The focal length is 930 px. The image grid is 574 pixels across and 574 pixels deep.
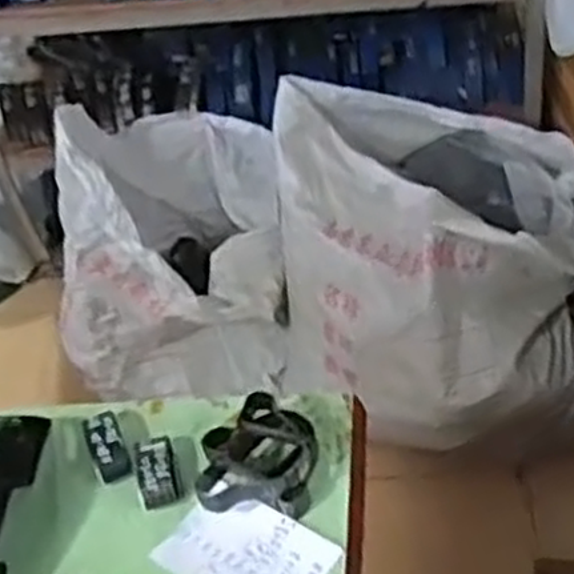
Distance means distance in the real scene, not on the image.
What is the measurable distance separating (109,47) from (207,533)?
135.7 cm

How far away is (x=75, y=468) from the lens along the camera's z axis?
986 mm

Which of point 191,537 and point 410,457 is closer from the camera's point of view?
point 191,537

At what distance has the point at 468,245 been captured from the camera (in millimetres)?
1553

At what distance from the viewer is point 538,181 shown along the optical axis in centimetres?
165.2

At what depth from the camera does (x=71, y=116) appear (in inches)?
62.38

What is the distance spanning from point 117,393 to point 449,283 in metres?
0.67

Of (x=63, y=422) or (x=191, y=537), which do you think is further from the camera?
(x=63, y=422)

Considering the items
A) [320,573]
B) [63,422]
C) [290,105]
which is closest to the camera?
[320,573]

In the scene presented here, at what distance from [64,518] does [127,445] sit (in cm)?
9.0

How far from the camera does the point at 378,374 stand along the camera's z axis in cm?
162.3

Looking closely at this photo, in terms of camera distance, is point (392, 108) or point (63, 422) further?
point (392, 108)

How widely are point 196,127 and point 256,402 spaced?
0.99 meters

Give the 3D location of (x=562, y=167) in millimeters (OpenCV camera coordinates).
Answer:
(499, -218, 1652)

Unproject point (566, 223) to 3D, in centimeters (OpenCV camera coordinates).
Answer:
(50.4, -11.6, 163.9)

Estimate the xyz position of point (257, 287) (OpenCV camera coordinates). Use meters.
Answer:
(-0.049, 0.001, 1.739)

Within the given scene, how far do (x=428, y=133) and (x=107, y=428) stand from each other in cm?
95.5

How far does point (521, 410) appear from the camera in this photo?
168.7 cm

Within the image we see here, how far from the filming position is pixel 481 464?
1.70 meters

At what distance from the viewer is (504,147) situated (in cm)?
168.4

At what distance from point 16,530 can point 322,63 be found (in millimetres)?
1154

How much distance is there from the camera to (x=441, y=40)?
1.78 metres

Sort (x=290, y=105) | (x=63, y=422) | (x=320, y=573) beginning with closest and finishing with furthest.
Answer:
(x=320, y=573) → (x=63, y=422) → (x=290, y=105)
